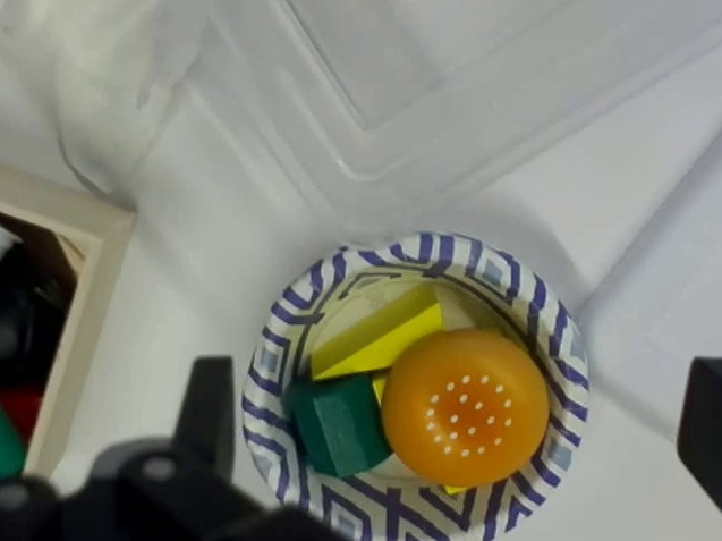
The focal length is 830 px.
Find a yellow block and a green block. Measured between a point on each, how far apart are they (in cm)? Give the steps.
Yellow block: at (366, 349), depth ≈ 35.7 cm
Green block: at (331, 406), depth ≈ 35.3 cm
Gap in the image plane ≈ 2.8 cm
Depth gap = 35.7 - 35.3 = 0.4 cm
Total distance = sqrt(gap in the image plane^2 + depth gap^2) = sqrt(2.8^2 + 0.4^2) = 2.8 cm
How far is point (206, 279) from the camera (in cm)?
38.3
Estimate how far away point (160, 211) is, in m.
0.38
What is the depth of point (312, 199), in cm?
37.2
